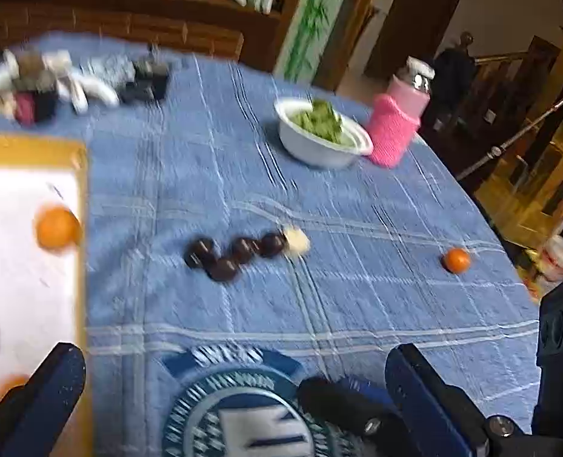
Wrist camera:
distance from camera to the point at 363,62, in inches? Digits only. 178.9
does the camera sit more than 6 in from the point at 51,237 yes
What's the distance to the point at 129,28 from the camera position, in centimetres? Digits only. 104.6
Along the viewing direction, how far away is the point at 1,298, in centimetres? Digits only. 20.7
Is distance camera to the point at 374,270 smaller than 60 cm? yes
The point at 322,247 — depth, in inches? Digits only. 15.4
